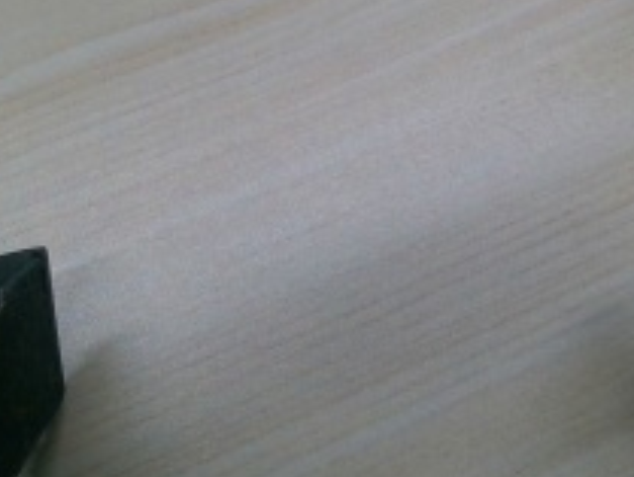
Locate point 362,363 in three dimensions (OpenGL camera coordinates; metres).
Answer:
(0.007, -0.019, -0.099)

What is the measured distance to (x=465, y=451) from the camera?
0.305ft

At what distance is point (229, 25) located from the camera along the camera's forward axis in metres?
0.130

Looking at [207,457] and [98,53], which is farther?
[98,53]

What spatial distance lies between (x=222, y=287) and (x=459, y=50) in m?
0.065

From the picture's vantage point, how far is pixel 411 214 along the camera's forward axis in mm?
111

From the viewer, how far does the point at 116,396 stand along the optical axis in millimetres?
97

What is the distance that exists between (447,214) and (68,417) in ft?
0.221

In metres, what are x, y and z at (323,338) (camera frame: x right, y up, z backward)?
(0.001, -0.015, -0.101)

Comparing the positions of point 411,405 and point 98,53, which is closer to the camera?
point 411,405

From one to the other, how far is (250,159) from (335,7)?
0.040m

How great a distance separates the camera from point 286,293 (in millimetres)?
104

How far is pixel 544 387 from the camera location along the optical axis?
0.097 metres

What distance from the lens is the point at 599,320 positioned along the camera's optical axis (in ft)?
0.334

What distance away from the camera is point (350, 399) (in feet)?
0.316

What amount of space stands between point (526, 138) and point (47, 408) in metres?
0.090

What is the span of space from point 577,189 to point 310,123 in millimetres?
48

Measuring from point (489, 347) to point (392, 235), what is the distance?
0.077ft

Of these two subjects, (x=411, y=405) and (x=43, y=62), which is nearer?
(x=411, y=405)

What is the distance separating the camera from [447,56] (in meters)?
0.127

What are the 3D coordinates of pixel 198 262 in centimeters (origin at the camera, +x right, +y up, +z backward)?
(-1.9, -0.4, -10.7)
